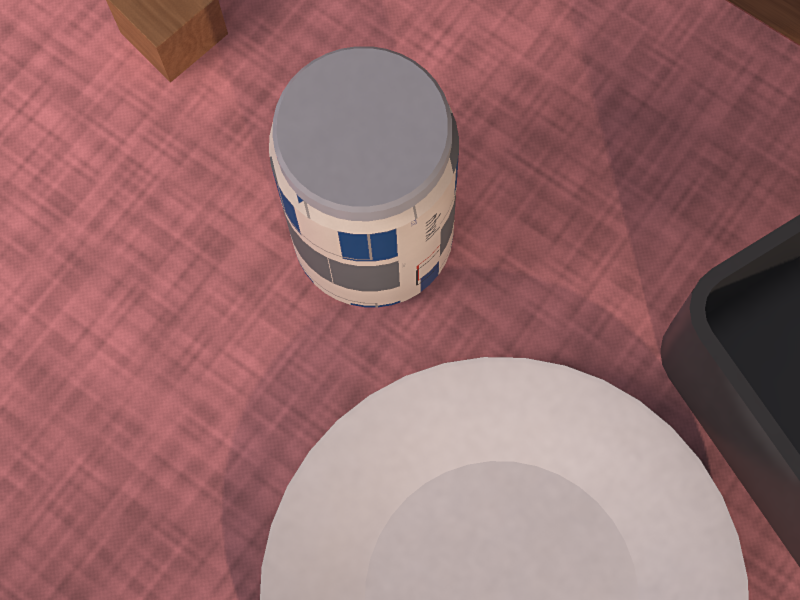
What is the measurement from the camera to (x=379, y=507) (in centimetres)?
68.4

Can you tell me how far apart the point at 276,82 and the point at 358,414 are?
197 millimetres

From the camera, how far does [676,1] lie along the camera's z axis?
2.516 ft

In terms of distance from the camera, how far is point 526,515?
2.245 ft

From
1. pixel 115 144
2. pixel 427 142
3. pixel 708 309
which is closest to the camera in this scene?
pixel 427 142

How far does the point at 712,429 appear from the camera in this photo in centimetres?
68.6

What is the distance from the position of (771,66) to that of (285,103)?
302mm

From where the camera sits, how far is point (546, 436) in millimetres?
690

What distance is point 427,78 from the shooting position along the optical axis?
1.968 ft

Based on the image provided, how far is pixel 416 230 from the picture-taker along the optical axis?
618mm

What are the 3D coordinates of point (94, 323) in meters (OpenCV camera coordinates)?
(-0.160, 0.012, 0.720)

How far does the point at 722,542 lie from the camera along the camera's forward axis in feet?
2.179

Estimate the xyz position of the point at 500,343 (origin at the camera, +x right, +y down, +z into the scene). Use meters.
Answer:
(0.052, 0.023, 0.713)

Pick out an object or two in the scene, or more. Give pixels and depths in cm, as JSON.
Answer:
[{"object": "jar", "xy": [367, 174], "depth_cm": 58.8}]

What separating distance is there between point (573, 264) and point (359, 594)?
0.669 feet

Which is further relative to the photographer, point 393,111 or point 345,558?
point 345,558

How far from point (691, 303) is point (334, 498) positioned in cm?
19.8

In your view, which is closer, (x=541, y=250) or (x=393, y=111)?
(x=393, y=111)
